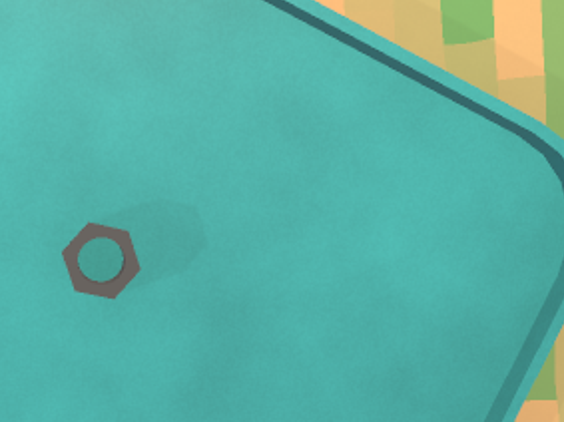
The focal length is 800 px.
Prompt: Camera distance of the nut seen at [114, 283]? Roughly is fine. Say it as you would aloud.
Response: Eighteen centimetres

Prompt: The spot at pixel [537, 419] to the spot at pixel [82, 182], how far? Roughly is fine. Say it as you would aloud.
Response: Fourteen centimetres

Prompt: i need the depth for the spot at pixel [525, 102]
Roughly is fine. Say it as you would aloud.
Response: Twenty-two centimetres

Prompt: How much farther into the scene does the spot at pixel [537, 419] lie than the spot at pixel [82, 182]? Roughly is fine. Say it as you would aloud.
Response: Three centimetres

Prompt: Could you estimate how far the spot at pixel [182, 231] is from the camera? Roughly is fine. Say it as you would aloud.
Response: Nineteen centimetres

